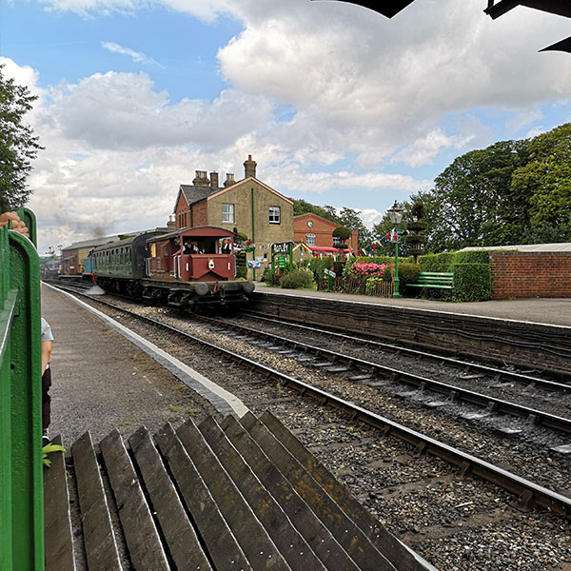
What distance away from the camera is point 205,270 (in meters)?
15.9

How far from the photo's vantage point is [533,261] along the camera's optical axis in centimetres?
1598

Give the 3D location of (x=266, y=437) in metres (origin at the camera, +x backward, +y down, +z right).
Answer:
(-3.37, 1.06, -0.13)

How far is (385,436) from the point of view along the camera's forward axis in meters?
5.12

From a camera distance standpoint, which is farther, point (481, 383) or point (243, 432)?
point (481, 383)

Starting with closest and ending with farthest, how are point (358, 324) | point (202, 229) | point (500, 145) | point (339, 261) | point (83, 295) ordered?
point (358, 324)
point (202, 229)
point (339, 261)
point (83, 295)
point (500, 145)

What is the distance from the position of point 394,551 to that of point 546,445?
3.37 meters

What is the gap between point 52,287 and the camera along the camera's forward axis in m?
37.8

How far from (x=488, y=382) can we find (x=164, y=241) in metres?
12.8

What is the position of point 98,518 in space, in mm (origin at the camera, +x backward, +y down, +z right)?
(-2613, 1260, -1012)

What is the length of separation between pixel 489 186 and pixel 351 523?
150 feet

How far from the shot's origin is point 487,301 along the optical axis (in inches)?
606

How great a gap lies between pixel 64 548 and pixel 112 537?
24 centimetres

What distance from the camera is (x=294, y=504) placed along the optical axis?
8.57 ft

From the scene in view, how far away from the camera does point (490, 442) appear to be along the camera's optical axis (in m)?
5.05

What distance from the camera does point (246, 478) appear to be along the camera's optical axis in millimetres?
2863

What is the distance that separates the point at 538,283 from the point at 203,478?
15.8 metres

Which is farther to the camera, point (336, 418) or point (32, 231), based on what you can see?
point (336, 418)

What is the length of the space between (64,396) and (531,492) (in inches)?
210

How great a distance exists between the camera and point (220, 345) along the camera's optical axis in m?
10.9

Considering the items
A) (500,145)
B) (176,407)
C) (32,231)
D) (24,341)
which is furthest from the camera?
(500,145)

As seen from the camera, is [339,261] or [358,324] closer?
[358,324]

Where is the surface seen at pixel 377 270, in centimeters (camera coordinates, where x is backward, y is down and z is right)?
(-1995, -61, 380)
